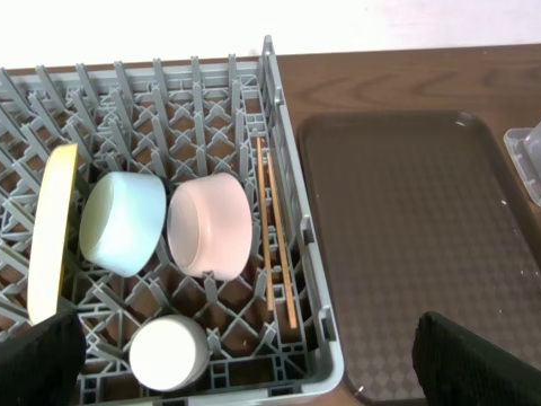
What's the depth to the point at (258, 321)? Answer: Approximately 41.5 centimetres
Distance from the point at (258, 321) to the point at (111, 299)? Answer: Approximately 16.6 centimetres
How far does the point at (453, 78) lie from the point of view of this shot? Answer: Approximately 65.8 centimetres
Need to know how much deeper the point at (480, 206) is than the point at (87, 305). Answer: Approximately 12.6 centimetres
What distance separates the point at (480, 206) from the point at (345, 109)? Answer: Approximately 24.3 centimetres
depth of the point at (111, 299) Answer: Approximately 39.1 centimetres
What is the depth value of the point at (345, 109)? Answer: Approximately 60.2 centimetres
